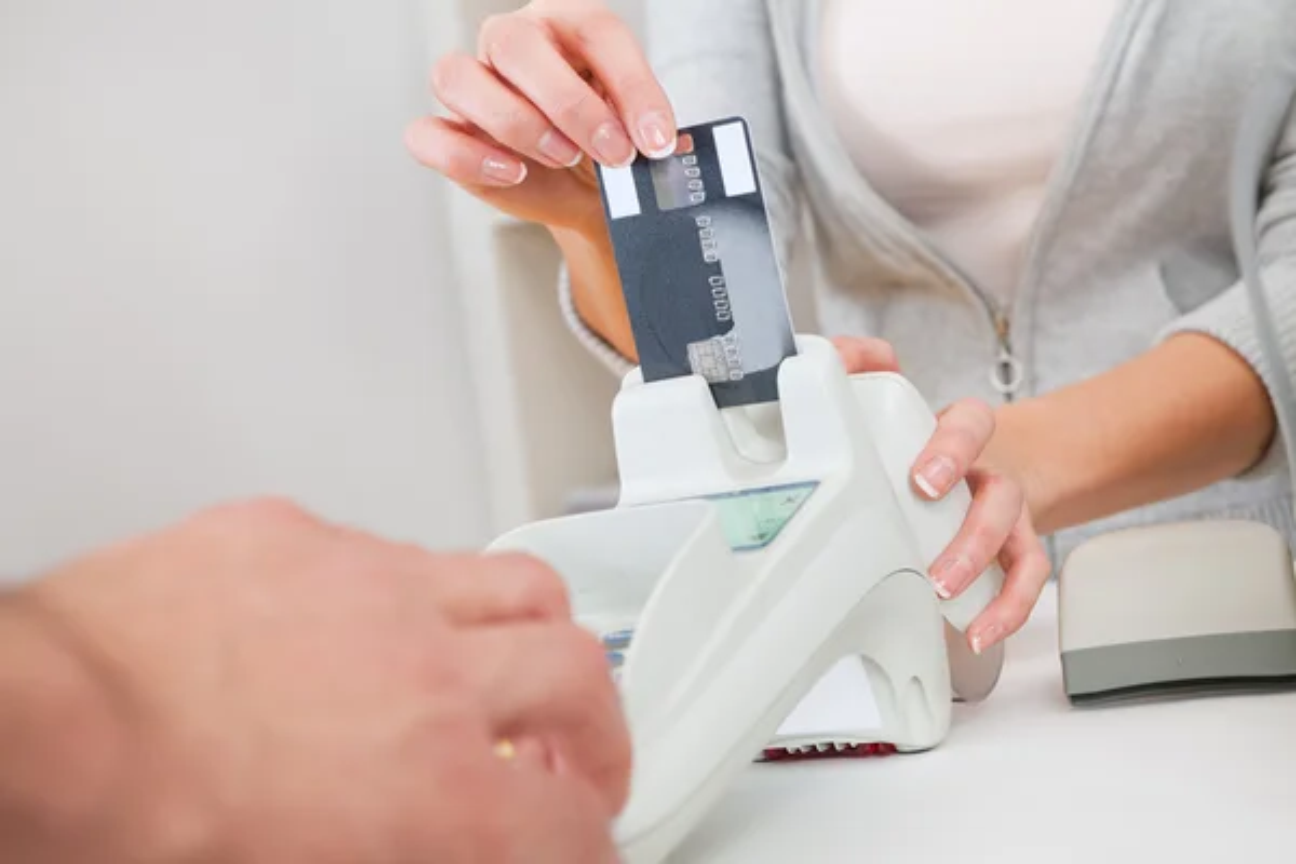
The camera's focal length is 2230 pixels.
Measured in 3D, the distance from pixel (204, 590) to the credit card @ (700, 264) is two hundred thirty-three millimetres.
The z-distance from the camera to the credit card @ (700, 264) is six hundred thirty-three millimetres.
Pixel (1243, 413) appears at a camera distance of nine hundred sixteen millimetres.
